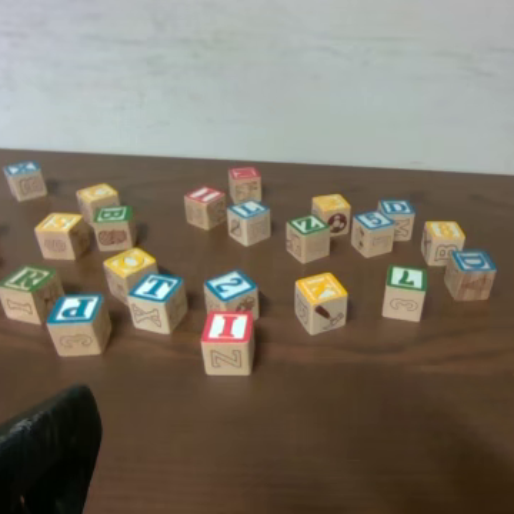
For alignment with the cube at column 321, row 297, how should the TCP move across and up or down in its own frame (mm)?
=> Shift 4 millimetres to the left and 93 millimetres down.
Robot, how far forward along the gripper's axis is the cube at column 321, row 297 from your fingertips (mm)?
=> Looks like 215 millimetres.
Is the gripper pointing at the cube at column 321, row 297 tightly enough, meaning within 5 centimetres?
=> No.
